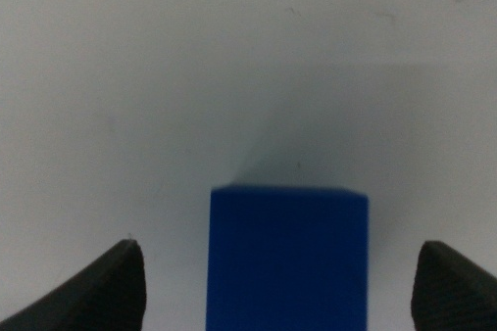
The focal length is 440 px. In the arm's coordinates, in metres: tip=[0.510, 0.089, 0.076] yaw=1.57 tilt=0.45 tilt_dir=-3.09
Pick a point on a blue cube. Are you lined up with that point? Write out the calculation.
Blue cube: at (289, 260)
Spot straight below the gripper: (273, 272)
Offset right in the image ≈ 0.005 m
Offset up in the image ≈ 0.003 m
Image right, in the arm's axes = (cos(yaw), sin(yaw)) = (cos(1.57), sin(1.57)) = (0.001, 1.000)
Image up, in the arm's axes = (-sin(yaw), cos(yaw)) = (-1.000, 0.001)
Move = offset right · image right + offset up · image up = 0.005 · (0.001, 1.000) + 0.003 · (-1.000, 0.001) = (-0.003, 0.005) m
Target = tip + move = (0.510, 0.089) + (-0.003, 0.005) = (0.507, 0.094) m
Distance to move = √((-0.003)² + 0.005²) = 0.006 m
Lined up (within 0.02 m)? 0.006 < 0.02, so yes
